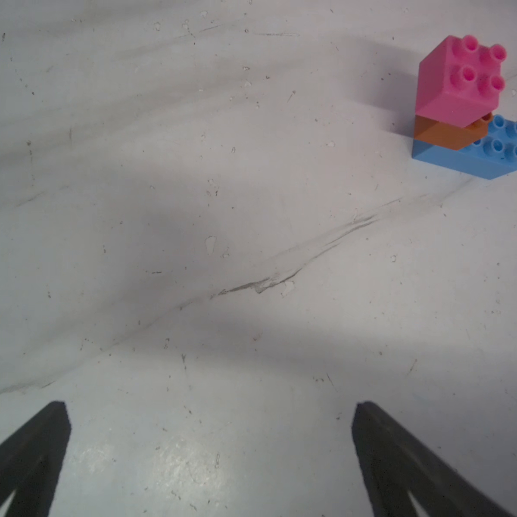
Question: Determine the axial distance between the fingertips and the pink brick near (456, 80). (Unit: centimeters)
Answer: 10.5 cm

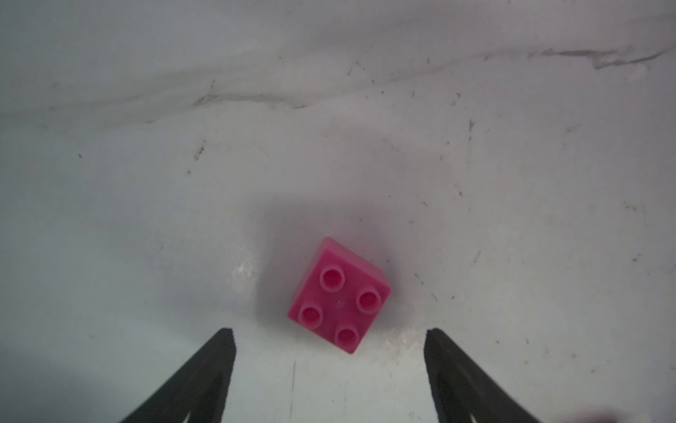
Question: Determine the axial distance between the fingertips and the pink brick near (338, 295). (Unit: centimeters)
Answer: 0.6 cm

